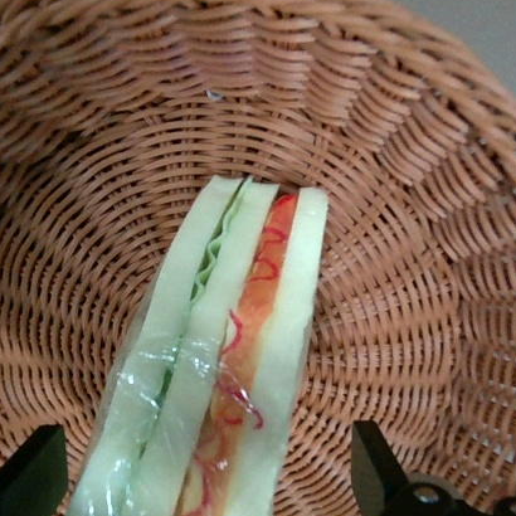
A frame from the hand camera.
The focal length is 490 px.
(1) how far to strafe and how far to raise or lower to aim at the sandwich located at (x=215, y=388)
Answer in a sentence.
Solution: Move the gripper 0.005 metres left and 0.023 metres up.
(2) What distance is the basket located at (x=436, y=213) from the robot's fingertips? Answer in a sentence.
Solution: Distance is 0.112 metres.
